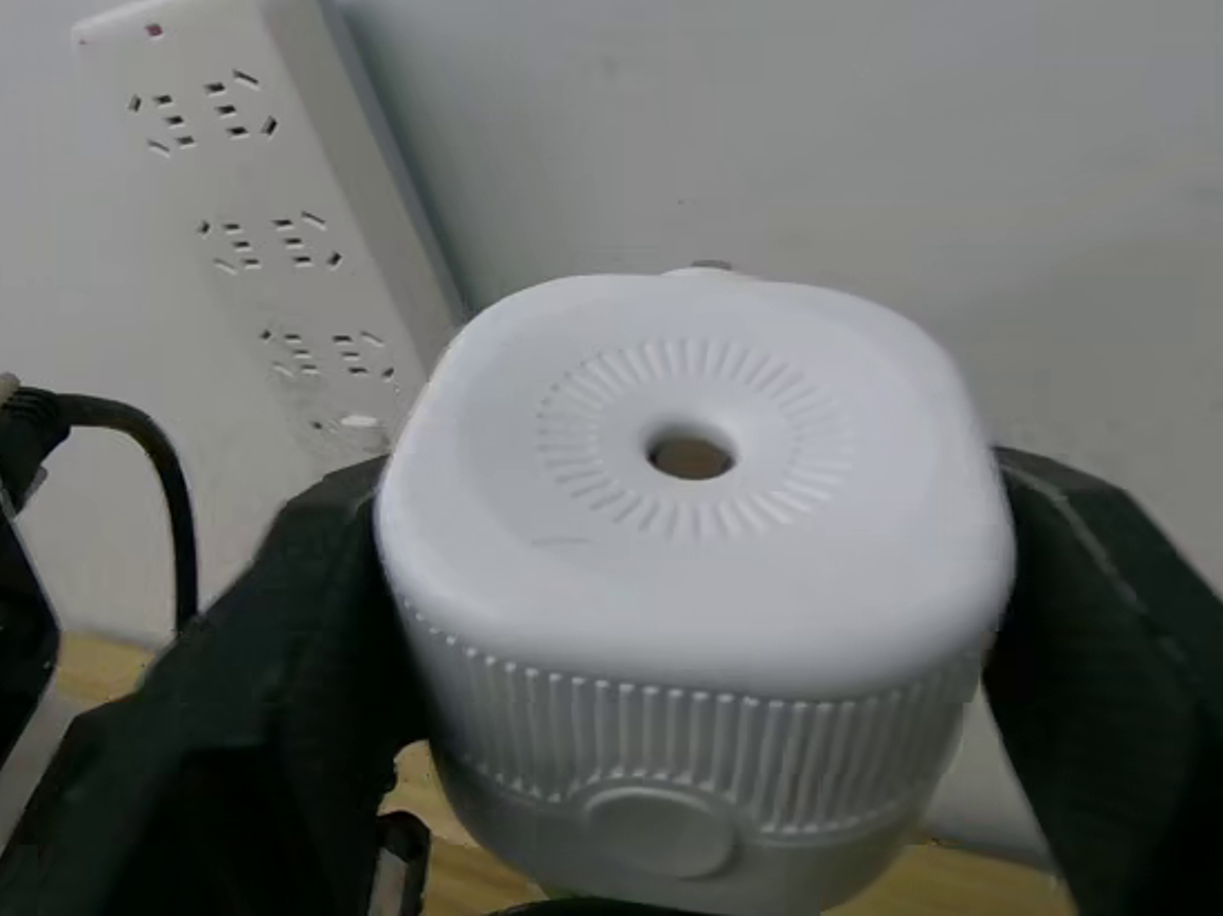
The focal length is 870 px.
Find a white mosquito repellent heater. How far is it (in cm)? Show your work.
Pixel: (692, 516)
Opposite edges: (382, 545), (989, 632)
Apparent size = sqrt((989 - 382)^2 + (632 - 545)^2) = 613 px
Actual size ≈ 4.8 cm
Distance = focal length * actual size / apparent size = 870 * 4.8 / 613 = 6.8 cm
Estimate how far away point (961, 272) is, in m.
0.22
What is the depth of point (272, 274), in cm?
26.6
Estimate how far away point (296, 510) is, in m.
0.08
